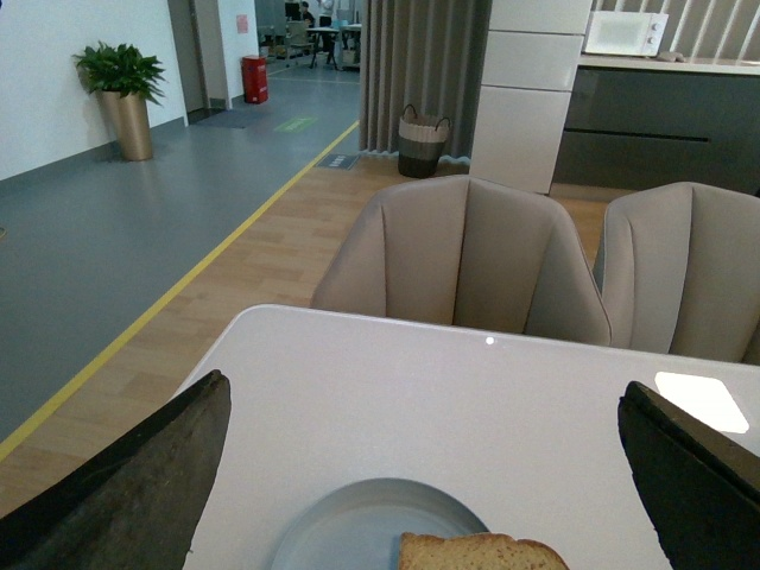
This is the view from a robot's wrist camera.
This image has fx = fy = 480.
teleop check: sideways distance from claw to the plate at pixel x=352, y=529? Answer in cm. Answer in JSON. Count right as positive. Answer: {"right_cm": -3.4}
Relative to the hand, does the bread fall on the left or right? Answer in JSON. Answer: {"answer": "right"}
By how much should the gripper move forward to bring its tips level with the bread? Answer in cm. Answer in JSON. Answer: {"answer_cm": 15.1}
find the forward offset of the plate from the fingertips along the approach axis
Answer in cm. Answer in JSON. Answer: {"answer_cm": 19.1}
